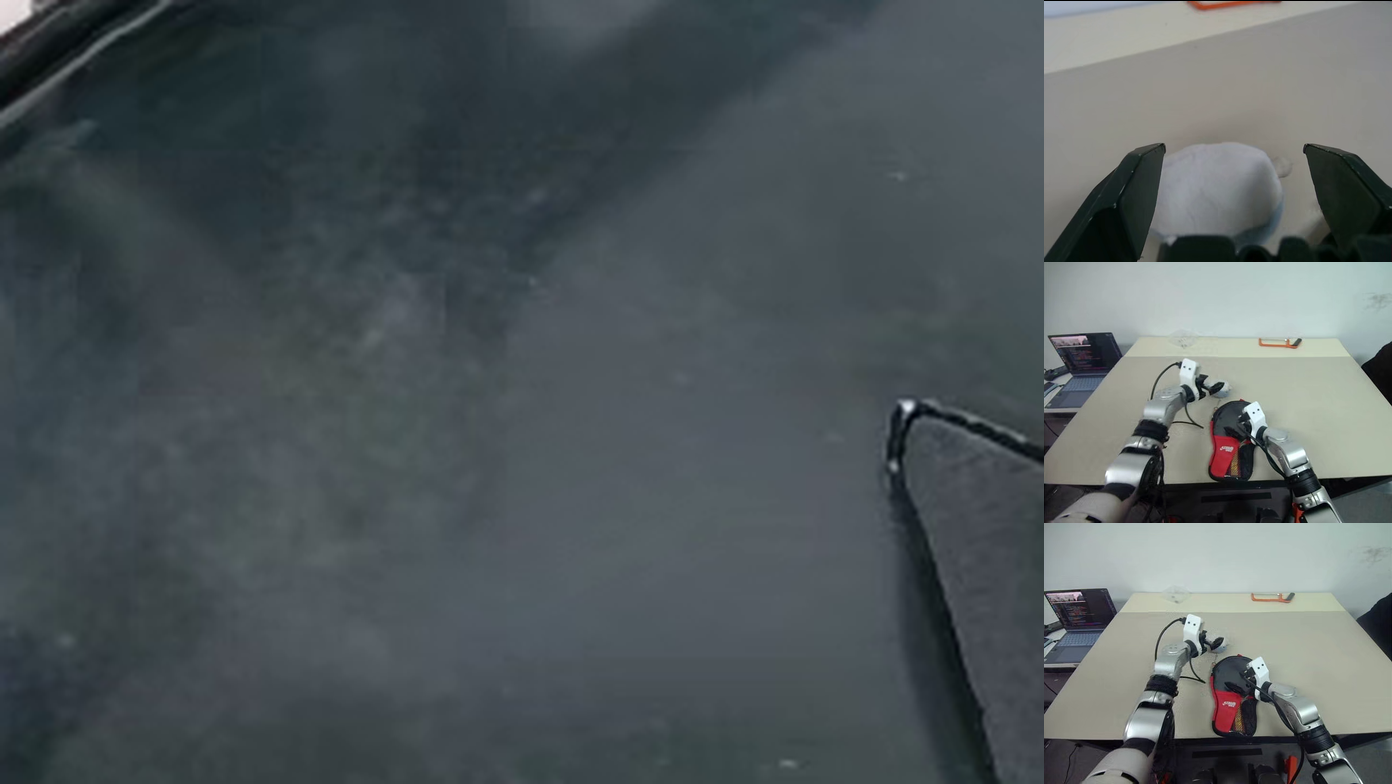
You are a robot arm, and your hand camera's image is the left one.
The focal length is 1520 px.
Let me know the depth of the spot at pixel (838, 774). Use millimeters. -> 106mm
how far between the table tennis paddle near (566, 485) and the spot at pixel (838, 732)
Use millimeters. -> 25mm
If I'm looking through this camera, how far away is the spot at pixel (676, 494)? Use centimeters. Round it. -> 11cm
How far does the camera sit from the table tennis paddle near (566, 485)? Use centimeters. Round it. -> 11cm
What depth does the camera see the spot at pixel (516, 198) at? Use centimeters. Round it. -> 13cm
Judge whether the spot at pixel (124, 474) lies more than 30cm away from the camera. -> No
